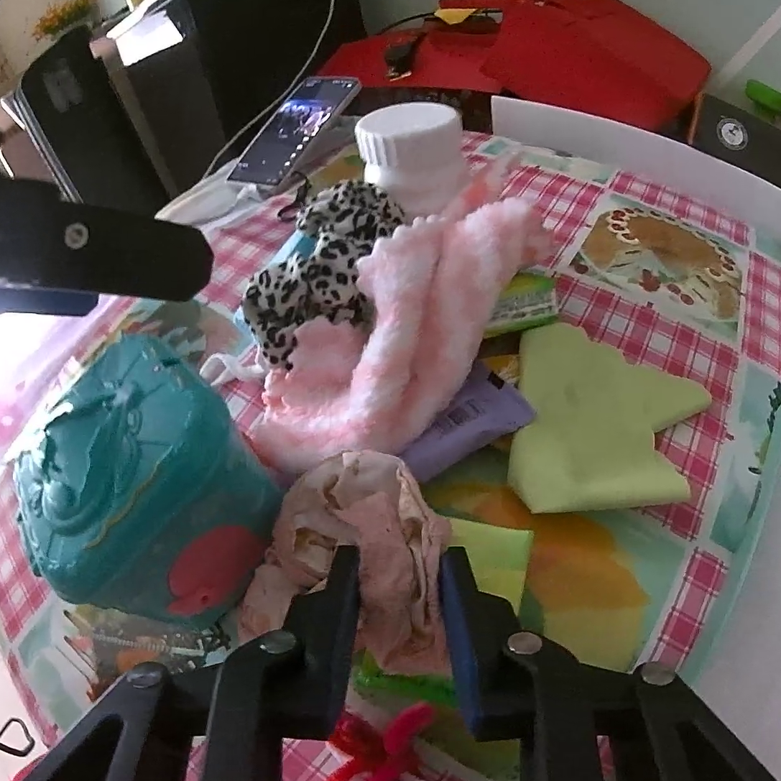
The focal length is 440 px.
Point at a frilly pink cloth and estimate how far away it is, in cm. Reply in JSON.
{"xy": [432, 281], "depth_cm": 16.0}
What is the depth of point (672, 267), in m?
0.229
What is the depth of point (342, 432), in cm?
15.7
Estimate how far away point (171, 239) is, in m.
0.082
